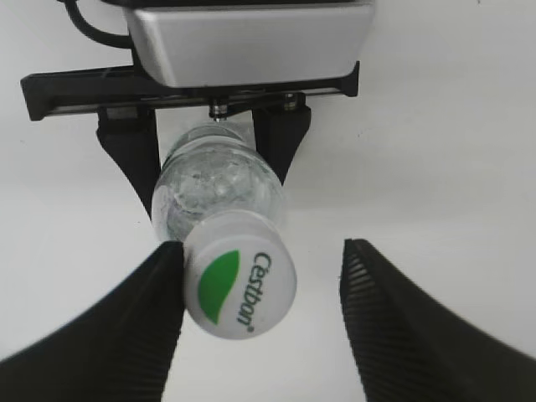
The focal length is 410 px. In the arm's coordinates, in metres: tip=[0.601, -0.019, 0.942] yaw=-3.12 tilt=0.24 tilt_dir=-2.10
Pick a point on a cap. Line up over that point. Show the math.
Cap: pixel (241, 280)
Going straight down, the gripper lands at: (266, 271)
Offset right in the image ~ -0.008 m
Offset up in the image ~ 0.002 m
Image right, in the arm's axes = (cos(yaw), sin(yaw)) = (cos(-3.12), sin(-3.12)) = (-1.000, -0.022)
Image up, in the arm's axes = (-sin(yaw), cos(yaw)) = (0.022, -1.000)
Move = offset right * image right + offset up * image up = -0.008 * (-1.000, -0.022) + 0.002 * (0.022, -1.000) = (0.008, -0.002) m
Goal = tip + move = (0.601, -0.019) + (0.008, -0.002) = (0.609, -0.021) m
Distance to move = sqrt(0.008**2 + (-0.002)**2) = 0.008 m
Lined up before the move (within 0.02 m)? 0.008 < 0.02, so yes
